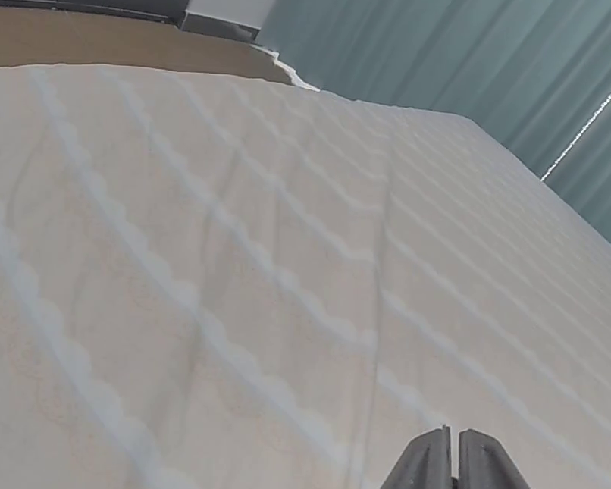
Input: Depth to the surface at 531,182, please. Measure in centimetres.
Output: 95.6 cm
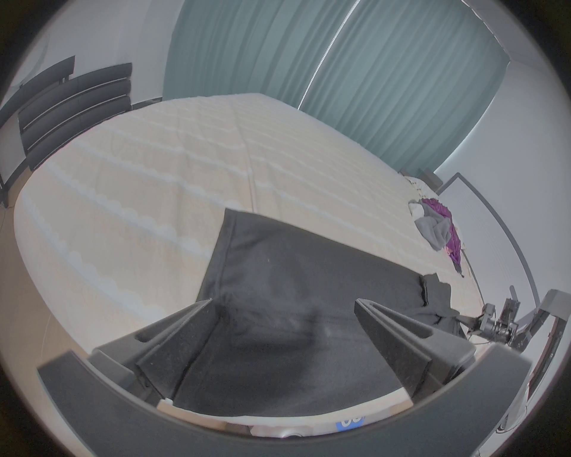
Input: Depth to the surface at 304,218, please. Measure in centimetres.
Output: 24.5 cm
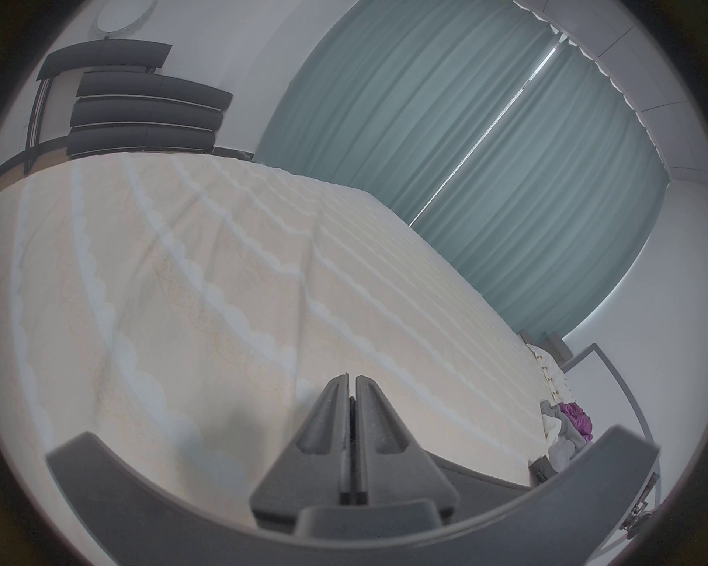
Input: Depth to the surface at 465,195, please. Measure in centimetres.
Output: 111.6 cm
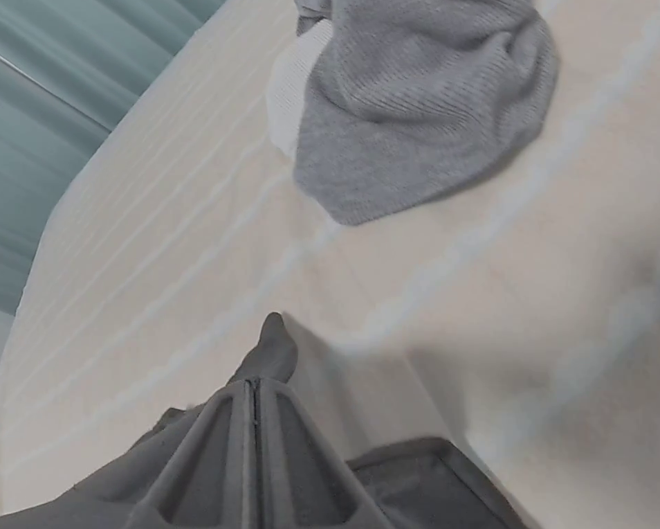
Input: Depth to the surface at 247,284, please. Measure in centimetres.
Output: 26.2 cm
